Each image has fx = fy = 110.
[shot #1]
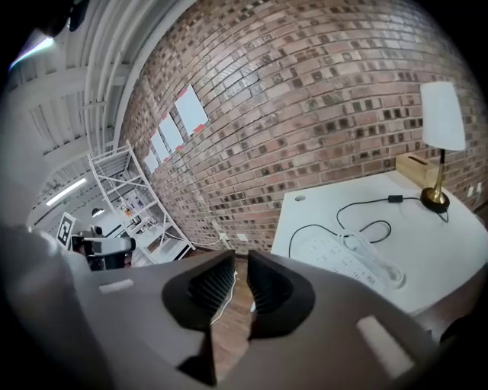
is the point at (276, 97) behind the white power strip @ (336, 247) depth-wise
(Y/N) Y.
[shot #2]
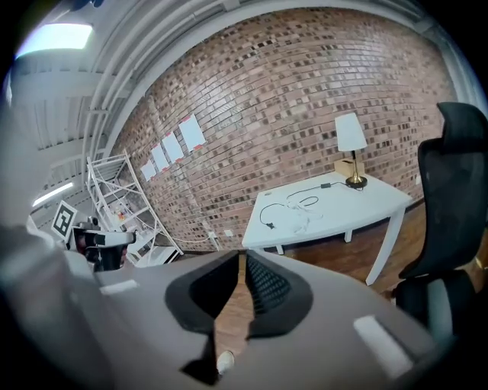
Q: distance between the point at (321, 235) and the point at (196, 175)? 44.3 in.
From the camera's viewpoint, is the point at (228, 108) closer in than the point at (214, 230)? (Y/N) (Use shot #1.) Y.
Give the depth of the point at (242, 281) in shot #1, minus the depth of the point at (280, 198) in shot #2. 10.9 in.
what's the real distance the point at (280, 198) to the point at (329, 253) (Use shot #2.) 33.0 in.
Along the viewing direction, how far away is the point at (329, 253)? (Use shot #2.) 35.6 in.
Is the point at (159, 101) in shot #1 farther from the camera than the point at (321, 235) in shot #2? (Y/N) Y.
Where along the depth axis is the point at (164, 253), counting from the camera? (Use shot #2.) 66.5 in.
